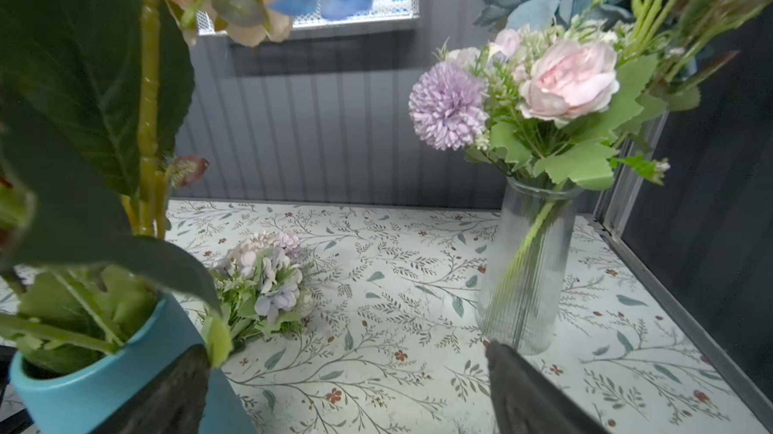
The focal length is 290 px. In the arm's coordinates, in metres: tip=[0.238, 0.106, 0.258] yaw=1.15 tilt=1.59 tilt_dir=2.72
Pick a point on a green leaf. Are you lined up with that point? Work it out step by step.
Green leaf: at (43, 13)
Going straight down, the gripper lands: below the picture
Offset right in the picture ≈ -0.100 m
Offset up in the picture ≈ 0.057 m
Picture right, in the arm's axes = (cos(yaw), sin(yaw)) = (cos(1.15), sin(1.15)) = (0.408, 0.913)
Picture up, in the arm's axes = (-sin(yaw), cos(yaw)) = (-0.913, 0.408)
Move = offset right * picture right + offset up * picture up = -0.100 * (0.408, 0.913) + 0.057 * (-0.913, 0.408) = (-0.093, -0.068) m
Goal = tip + move = (0.238, 0.106) + (-0.093, -0.068) = (0.145, 0.038) m
Length of the move = sqrt((-0.093)^2 + (-0.068)^2) = 0.115 m
Lined up (within 0.02 m)? 0.115 >= 0.02, so no
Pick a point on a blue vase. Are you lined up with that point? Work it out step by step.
Blue vase: at (69, 403)
Going straight down, the gripper lands: below the picture
Offset right in the picture ≈ -0.133 m
Offset up in the picture ≈ 0.020 m
Picture right, in the arm's axes = (cos(yaw), sin(yaw)) = (cos(1.15), sin(1.15)) = (0.408, 0.913)
Picture up, in the arm's axes = (-sin(yaw), cos(yaw)) = (-0.913, 0.408)
Move = offset right * picture right + offset up * picture up = -0.133 * (0.408, 0.913) + 0.020 * (-0.913, 0.408) = (-0.073, -0.113) m
Goal = tip + move = (0.238, 0.106) + (-0.073, -0.113) = (0.165, -0.007) m
Length of the move = sqrt((-0.073)^2 + (-0.113)^2) = 0.135 m
Lined up (within 0.02 m)? 0.135 >= 0.02, so no
